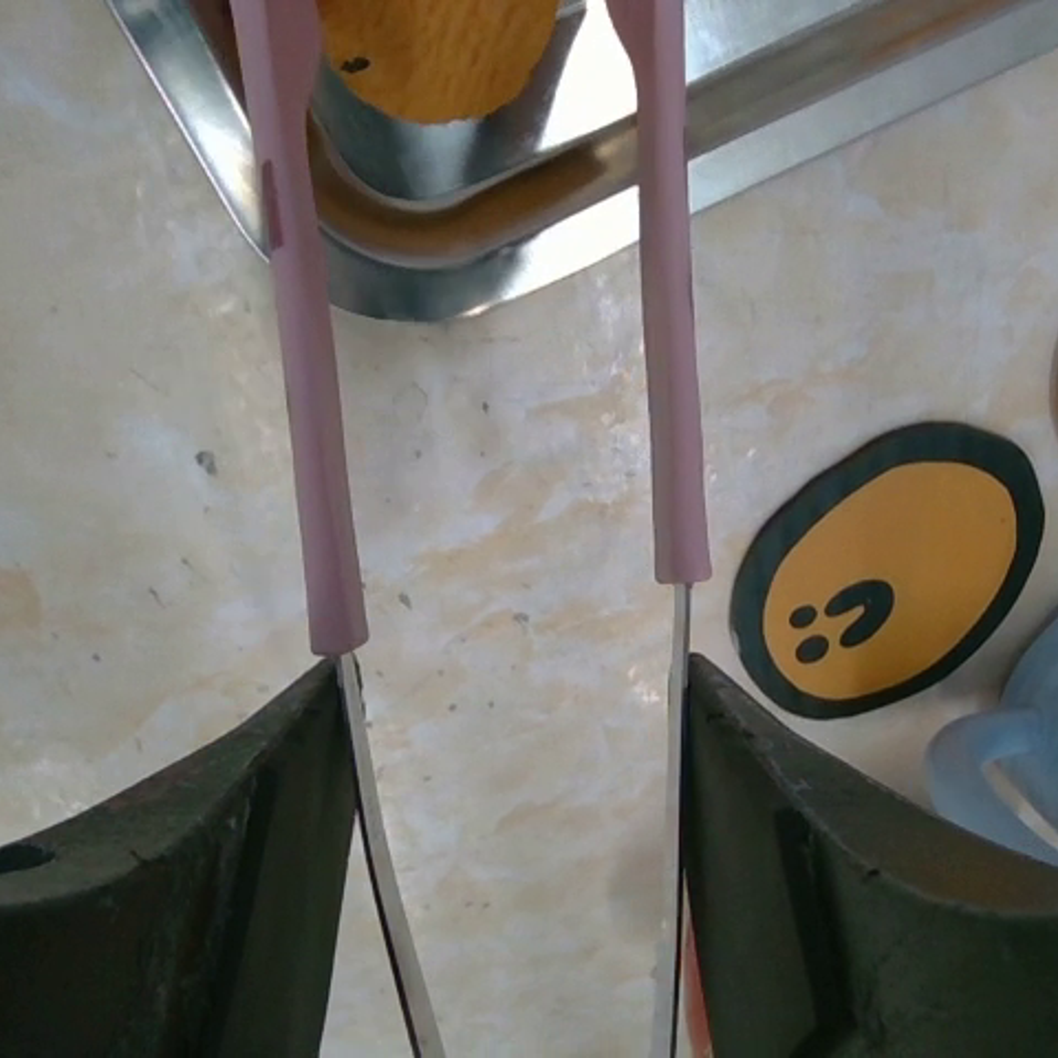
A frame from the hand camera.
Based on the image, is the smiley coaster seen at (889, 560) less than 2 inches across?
No.
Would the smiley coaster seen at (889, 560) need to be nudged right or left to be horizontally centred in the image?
Left.
